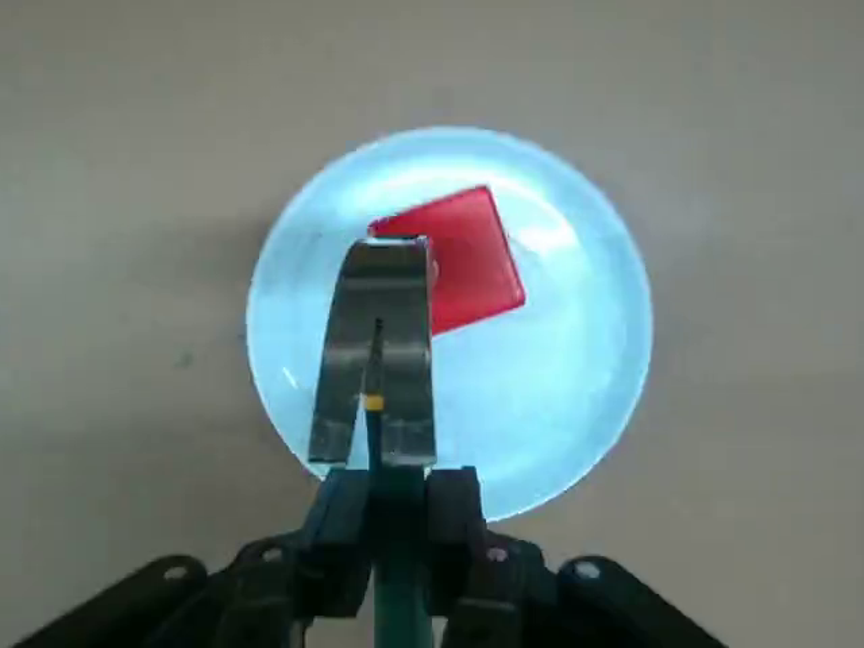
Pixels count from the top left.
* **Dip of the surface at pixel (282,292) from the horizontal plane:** 23 deg
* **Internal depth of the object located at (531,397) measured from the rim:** 1.6 centimeters
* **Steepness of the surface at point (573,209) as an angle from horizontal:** 25 deg
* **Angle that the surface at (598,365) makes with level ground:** 14 deg
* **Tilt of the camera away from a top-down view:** 9 deg
